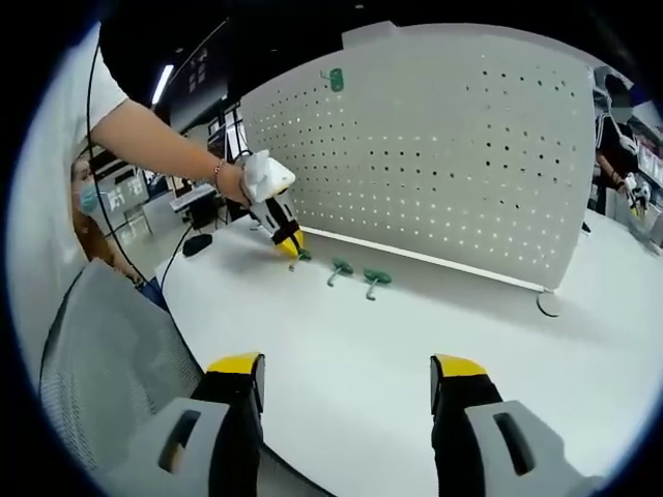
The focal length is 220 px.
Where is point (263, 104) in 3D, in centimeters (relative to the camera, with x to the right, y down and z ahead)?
(-18.5, -34.6, 39.2)

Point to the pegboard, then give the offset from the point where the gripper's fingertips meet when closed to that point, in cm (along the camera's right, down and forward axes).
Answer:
(456, 155), offset (14.3, -19.1, 12.3)

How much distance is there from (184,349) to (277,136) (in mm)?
455

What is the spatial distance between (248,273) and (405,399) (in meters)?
0.339

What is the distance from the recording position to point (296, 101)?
34.6cm

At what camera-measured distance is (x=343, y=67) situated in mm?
261

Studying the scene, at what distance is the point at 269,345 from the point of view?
0.806 ft

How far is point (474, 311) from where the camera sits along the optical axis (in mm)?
252

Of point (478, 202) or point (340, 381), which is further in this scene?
point (478, 202)

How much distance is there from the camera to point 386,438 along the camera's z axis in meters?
0.140

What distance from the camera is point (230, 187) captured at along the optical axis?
0.338m

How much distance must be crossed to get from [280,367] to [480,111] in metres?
0.400

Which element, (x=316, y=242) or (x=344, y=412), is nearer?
(x=344, y=412)

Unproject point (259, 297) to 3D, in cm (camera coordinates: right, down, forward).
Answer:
(-13.4, 6.9, 32.6)

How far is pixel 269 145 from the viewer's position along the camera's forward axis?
44.8 centimetres

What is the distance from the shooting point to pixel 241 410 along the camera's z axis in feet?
0.198

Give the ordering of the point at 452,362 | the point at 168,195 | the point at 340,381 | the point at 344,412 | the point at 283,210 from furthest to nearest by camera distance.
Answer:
1. the point at 168,195
2. the point at 283,210
3. the point at 340,381
4. the point at 344,412
5. the point at 452,362

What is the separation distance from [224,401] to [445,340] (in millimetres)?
238
